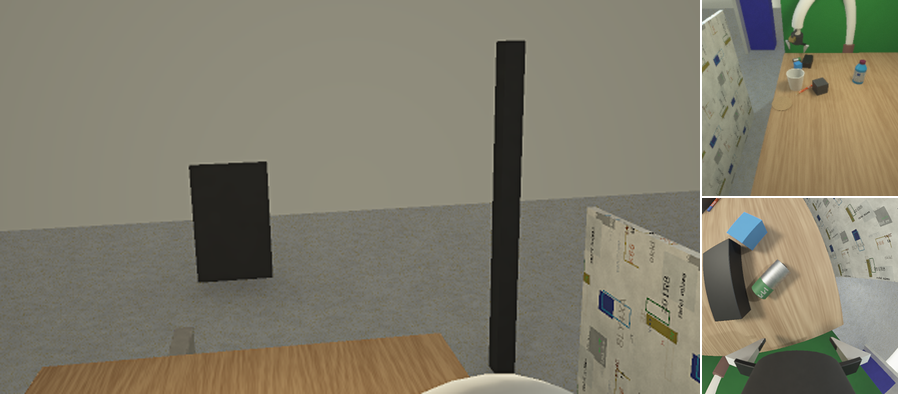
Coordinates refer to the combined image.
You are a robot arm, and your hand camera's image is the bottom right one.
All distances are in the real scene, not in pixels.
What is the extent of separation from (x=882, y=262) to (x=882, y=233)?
136 millimetres

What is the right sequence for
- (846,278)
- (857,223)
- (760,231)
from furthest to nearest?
(846,278), (857,223), (760,231)

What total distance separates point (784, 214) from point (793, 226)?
0.100 ft

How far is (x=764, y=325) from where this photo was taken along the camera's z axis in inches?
5.55

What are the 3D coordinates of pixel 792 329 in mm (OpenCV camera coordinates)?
(-14, 58, 149)

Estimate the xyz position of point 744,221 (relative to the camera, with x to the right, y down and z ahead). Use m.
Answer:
(-0.070, -0.094, 0.072)

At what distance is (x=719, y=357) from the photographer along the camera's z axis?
10.07 inches

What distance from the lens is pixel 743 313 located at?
0.104 meters

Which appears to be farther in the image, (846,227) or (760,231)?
(846,227)

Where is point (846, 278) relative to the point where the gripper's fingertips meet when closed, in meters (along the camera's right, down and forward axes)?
(0.489, -0.244, 0.728)

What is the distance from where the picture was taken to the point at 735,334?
0.452 feet

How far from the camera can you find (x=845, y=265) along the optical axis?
0.594 metres

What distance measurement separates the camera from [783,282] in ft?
0.430

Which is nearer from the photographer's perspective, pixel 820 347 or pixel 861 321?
pixel 820 347

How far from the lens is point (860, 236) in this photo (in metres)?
0.335

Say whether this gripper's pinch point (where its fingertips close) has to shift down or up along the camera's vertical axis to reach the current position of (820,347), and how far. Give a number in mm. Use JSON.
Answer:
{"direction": "down", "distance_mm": 90}

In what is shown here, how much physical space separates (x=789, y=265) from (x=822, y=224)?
0.786 meters

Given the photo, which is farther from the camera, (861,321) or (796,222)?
(861,321)

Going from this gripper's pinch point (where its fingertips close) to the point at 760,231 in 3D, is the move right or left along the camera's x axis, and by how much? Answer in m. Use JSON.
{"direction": "left", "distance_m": 0.050}

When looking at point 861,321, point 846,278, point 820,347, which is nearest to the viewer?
point 820,347

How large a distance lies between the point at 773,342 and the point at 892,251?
1.654 ft

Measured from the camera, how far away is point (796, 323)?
14.8cm

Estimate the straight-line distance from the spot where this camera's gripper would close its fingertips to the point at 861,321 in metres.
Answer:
1.253

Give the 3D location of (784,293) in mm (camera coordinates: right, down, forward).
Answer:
(-24, -3, 135)

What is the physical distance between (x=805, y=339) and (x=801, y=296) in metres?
0.083

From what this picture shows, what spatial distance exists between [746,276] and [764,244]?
2.21 inches

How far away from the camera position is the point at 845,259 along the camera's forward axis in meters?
0.560
